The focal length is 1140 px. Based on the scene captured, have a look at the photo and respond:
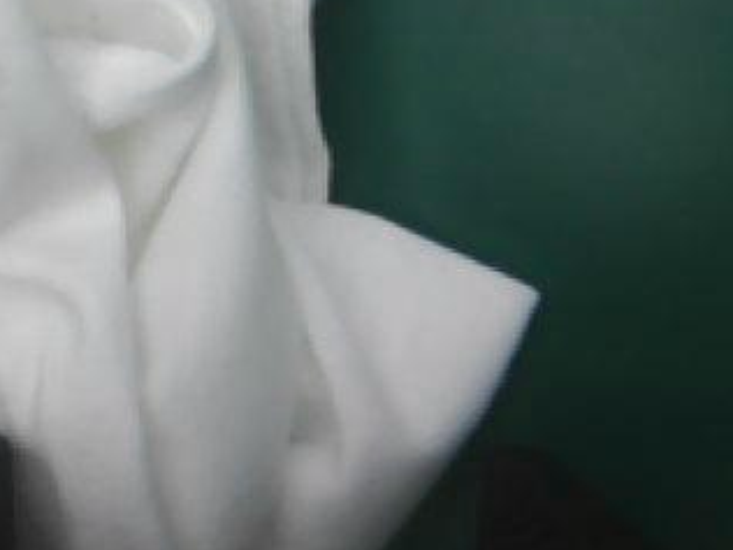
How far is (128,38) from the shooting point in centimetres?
10.9

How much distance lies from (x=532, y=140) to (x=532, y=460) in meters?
0.035

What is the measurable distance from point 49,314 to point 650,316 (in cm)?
6.4

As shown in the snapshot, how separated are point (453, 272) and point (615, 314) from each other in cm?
1.8

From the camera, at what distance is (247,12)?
120mm

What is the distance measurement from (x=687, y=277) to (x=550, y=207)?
0.051 ft

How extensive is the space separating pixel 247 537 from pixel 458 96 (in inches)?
2.12

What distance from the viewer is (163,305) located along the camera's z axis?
11.5 centimetres

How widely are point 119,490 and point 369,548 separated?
1.37 inches

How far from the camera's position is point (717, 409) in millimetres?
128

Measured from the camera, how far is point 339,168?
0.449 ft

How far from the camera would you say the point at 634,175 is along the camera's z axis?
12.5 centimetres

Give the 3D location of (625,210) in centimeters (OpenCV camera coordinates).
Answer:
(2.7, -0.7, 12.6)

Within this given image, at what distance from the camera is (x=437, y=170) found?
13.3 centimetres

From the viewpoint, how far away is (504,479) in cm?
11.3

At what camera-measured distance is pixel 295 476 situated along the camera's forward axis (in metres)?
0.128

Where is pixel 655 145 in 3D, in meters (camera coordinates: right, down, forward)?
(0.030, -0.014, 0.124)

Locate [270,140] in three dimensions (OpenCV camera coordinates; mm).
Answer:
(-10, -15, 124)
